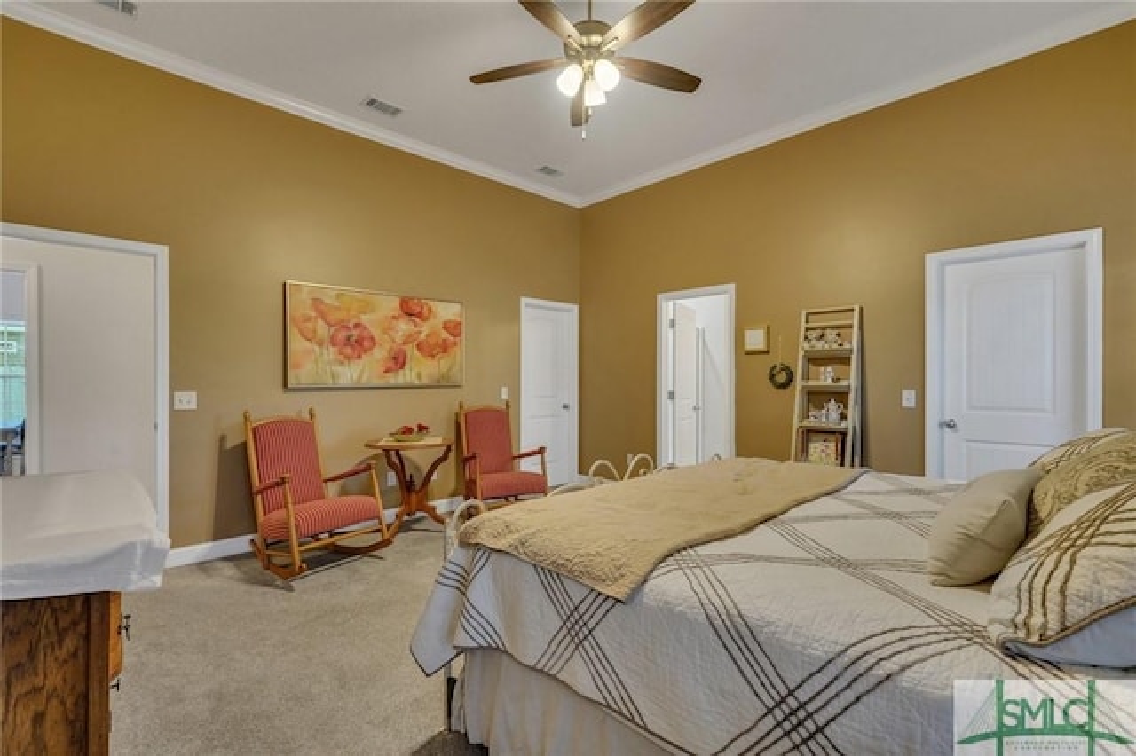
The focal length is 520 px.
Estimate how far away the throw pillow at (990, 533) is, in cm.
118.8
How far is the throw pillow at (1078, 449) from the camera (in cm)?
169.2
